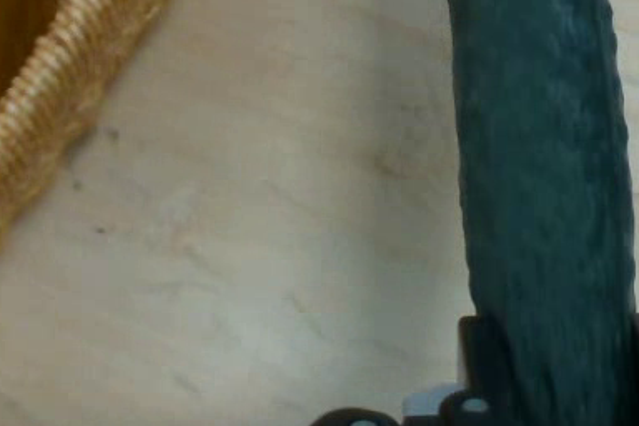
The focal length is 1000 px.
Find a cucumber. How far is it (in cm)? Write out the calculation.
Location: (546, 202)
Opposite edges: (461, 200), (630, 185)
Size in the image = √((630 - 461)² + (200 - 185)²) = 170 px
True size ≈ 3.3 cm
Distance from the camera = focal length × true size / size in the image = 1000 × 3.3 / 170 = 19.4 cm
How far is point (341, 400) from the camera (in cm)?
28.0
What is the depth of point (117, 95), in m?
0.31
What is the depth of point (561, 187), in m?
0.19
